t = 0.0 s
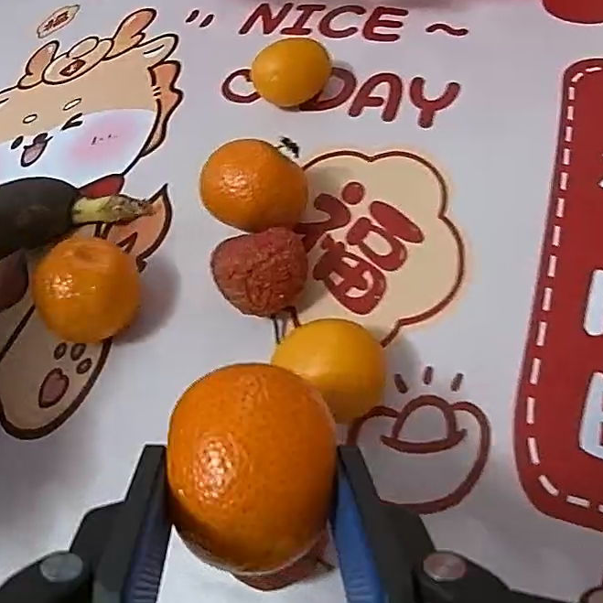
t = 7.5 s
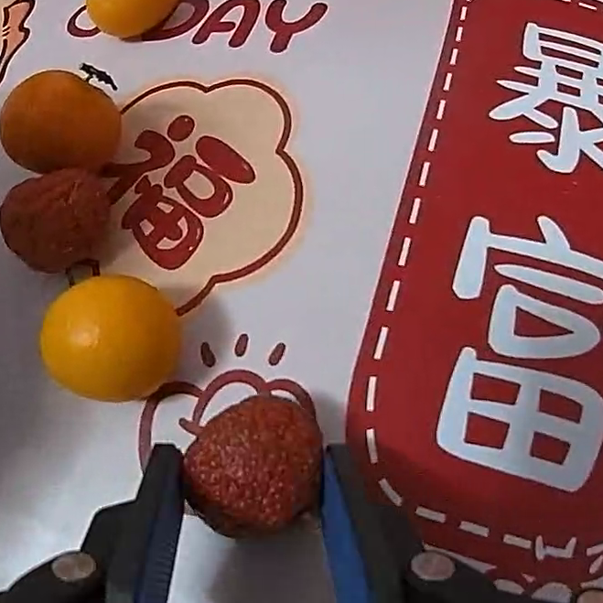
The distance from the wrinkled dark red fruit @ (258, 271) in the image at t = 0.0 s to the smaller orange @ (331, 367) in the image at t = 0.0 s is 43mm.
